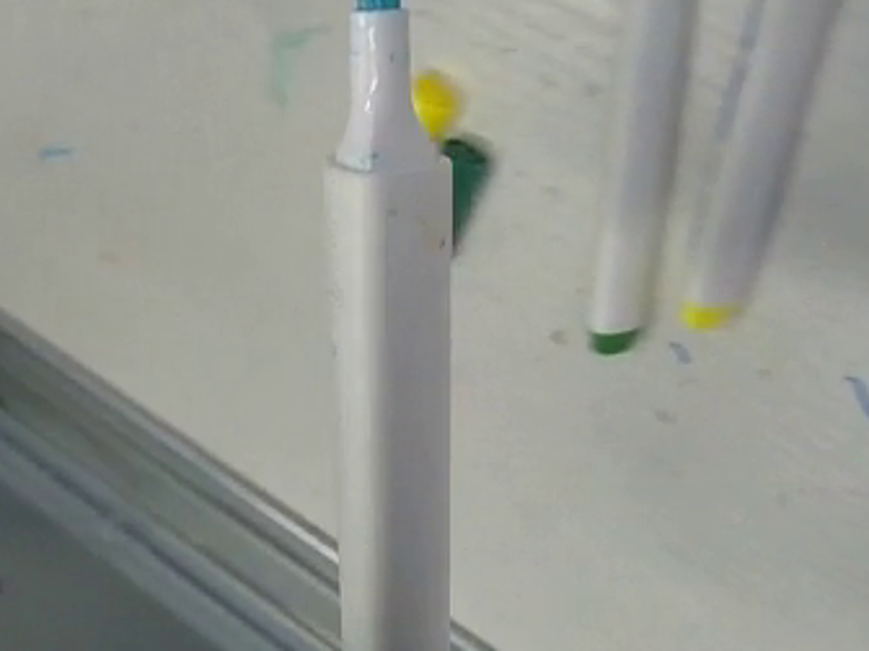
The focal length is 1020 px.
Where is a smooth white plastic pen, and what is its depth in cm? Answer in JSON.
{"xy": [384, 179], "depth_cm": 9.7}
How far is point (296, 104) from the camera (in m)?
0.26
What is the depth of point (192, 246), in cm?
31.3
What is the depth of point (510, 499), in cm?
28.7
